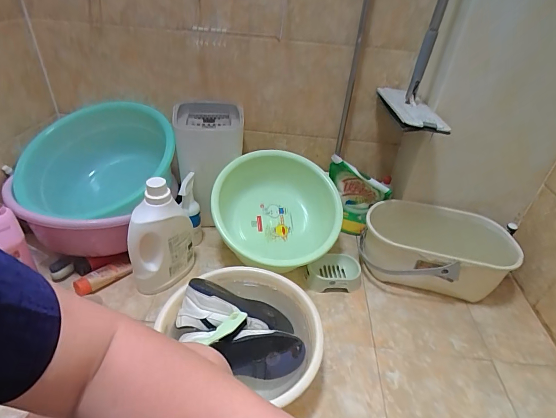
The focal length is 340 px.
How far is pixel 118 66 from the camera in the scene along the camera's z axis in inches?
39.22

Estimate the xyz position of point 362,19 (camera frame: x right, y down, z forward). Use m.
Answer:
(0.262, -0.582, 1.056)

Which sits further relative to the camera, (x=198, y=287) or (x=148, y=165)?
(x=148, y=165)

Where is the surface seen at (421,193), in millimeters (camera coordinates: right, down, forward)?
(440, -46, 1048)

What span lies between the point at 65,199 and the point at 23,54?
1.367 feet

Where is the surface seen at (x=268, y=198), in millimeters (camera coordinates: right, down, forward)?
(-29, -33, 1082)

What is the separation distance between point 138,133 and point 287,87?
49.6 centimetres

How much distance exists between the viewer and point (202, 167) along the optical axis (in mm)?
1104

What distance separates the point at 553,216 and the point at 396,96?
1.708 ft

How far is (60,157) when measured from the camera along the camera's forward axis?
0.951 meters

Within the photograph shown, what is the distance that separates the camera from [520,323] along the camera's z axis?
0.900 meters

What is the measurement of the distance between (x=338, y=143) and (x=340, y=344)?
2.118 feet

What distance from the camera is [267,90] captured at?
3.715 feet

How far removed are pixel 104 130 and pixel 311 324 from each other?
2.559 feet

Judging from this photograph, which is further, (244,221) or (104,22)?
(244,221)

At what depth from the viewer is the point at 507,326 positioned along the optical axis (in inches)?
35.44

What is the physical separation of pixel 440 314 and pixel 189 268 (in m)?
0.712

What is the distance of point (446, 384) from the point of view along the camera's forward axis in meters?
0.781

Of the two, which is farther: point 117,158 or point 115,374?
point 117,158

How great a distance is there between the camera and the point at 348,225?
1.160m

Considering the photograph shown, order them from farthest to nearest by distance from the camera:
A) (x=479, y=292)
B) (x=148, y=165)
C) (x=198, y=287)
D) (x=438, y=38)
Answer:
(x=148, y=165) → (x=479, y=292) → (x=438, y=38) → (x=198, y=287)

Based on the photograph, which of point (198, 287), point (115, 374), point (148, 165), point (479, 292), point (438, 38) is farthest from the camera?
point (148, 165)

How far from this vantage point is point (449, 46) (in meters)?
0.862
